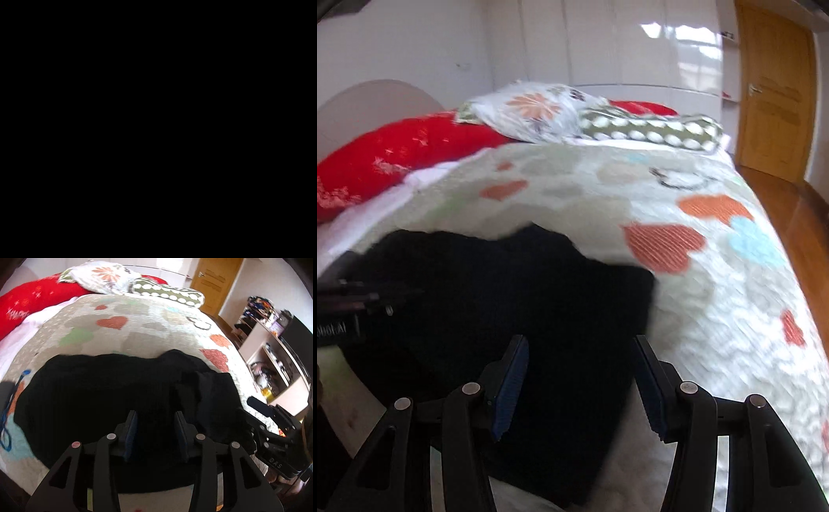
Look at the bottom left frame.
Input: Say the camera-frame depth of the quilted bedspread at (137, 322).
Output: 31.1 cm
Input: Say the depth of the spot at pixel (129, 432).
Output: 8.2 cm
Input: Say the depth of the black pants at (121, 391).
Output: 14.1 cm
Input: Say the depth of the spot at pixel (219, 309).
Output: 230.0 cm
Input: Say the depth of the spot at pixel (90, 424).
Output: 11.2 cm
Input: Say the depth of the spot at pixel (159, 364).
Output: 18.6 cm
